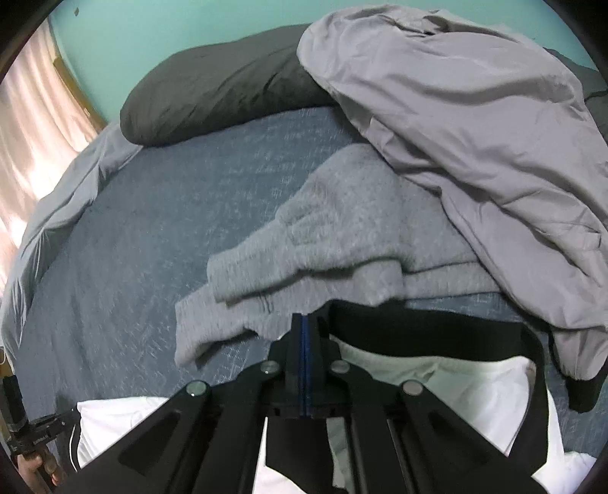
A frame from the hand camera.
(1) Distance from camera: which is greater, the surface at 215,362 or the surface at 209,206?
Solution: surface at 209,206
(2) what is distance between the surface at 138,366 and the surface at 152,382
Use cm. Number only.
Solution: 3.0
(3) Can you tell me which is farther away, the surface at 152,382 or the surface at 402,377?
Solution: surface at 152,382
